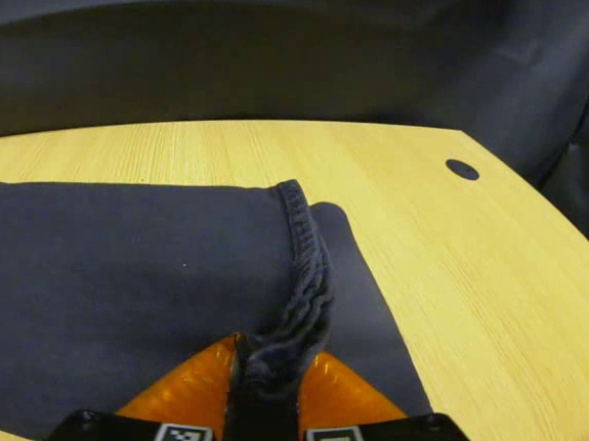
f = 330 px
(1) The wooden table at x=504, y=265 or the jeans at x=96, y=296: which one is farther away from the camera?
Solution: The wooden table.
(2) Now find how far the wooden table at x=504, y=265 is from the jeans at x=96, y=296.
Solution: 13.8 inches.
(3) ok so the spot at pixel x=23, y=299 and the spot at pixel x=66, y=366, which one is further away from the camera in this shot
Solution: The spot at pixel x=23, y=299.
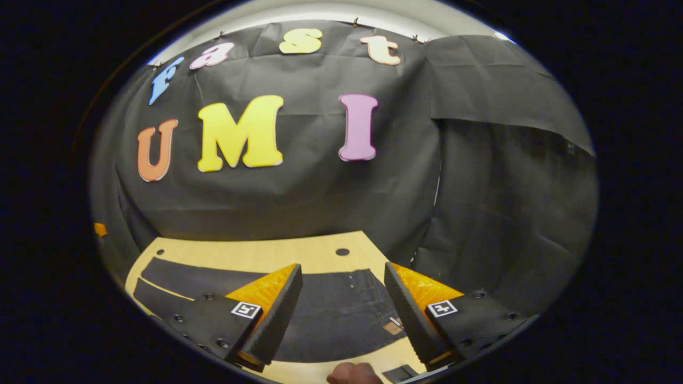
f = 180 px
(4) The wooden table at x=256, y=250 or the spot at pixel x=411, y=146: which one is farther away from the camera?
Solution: The spot at pixel x=411, y=146.
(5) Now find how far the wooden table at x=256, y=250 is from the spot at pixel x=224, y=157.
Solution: 16.7 inches.
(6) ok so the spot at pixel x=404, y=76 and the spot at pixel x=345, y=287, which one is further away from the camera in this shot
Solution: The spot at pixel x=404, y=76.
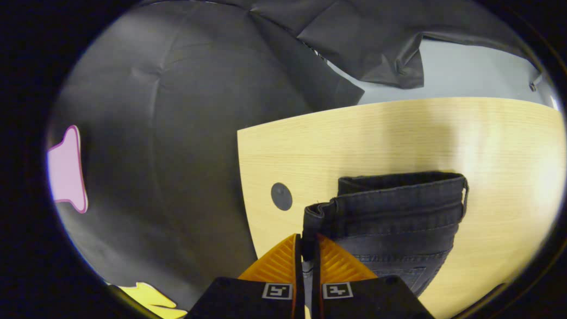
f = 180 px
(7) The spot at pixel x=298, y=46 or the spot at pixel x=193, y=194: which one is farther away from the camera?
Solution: The spot at pixel x=298, y=46.
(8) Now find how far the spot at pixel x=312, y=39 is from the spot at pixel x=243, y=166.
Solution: 23.0 inches.
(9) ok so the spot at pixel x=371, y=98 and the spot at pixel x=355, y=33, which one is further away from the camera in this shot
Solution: The spot at pixel x=371, y=98.
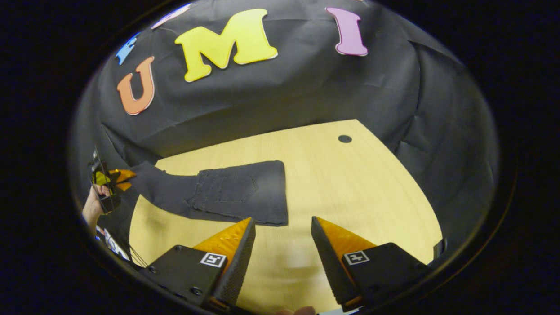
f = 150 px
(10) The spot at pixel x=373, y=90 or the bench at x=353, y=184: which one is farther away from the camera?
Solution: The spot at pixel x=373, y=90.
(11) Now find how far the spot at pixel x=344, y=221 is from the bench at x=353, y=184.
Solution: 4.9 inches.
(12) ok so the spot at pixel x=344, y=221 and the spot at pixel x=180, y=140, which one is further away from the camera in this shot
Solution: The spot at pixel x=180, y=140.
